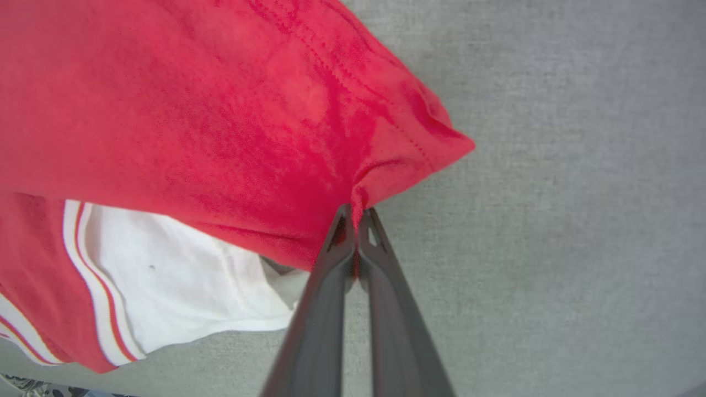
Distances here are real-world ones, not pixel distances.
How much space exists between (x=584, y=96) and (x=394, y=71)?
8.5 cm

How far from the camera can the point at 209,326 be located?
140 millimetres

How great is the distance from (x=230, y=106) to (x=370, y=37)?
6.5 cm

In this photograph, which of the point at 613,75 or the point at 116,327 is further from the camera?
the point at 116,327

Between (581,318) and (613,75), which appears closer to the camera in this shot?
(613,75)

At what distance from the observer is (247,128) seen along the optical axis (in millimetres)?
115

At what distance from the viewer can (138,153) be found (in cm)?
11.6

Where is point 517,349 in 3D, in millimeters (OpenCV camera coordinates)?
(91, 85, 144)

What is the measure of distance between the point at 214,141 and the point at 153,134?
28 mm

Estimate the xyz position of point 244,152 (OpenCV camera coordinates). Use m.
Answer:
(-0.046, -0.019, 0.116)

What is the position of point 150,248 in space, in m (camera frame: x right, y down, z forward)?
(-0.095, 0.025, 0.125)

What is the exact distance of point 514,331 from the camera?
0.141m

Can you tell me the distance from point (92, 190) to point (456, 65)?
6.61 inches

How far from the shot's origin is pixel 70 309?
0.141m

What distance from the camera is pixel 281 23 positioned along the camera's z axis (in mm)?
105

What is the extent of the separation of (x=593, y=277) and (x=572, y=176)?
57 millimetres

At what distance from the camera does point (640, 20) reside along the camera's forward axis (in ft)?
0.344

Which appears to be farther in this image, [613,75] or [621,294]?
[621,294]

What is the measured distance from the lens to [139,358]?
0.155 meters

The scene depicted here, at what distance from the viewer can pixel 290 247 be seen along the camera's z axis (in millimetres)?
120

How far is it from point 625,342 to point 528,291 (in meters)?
0.074
